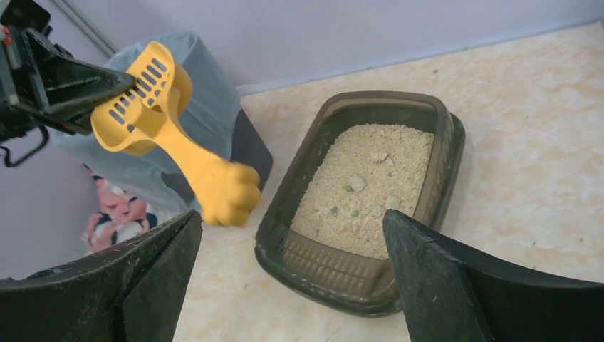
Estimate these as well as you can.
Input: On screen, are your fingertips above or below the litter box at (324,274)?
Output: In the camera image, the fingertips are above the litter box at (324,274).
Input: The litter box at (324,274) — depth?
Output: Estimated at 16.1 in.
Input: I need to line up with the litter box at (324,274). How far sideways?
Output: 1.3 in to the right, more or less.
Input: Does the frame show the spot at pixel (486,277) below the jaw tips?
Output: Yes.
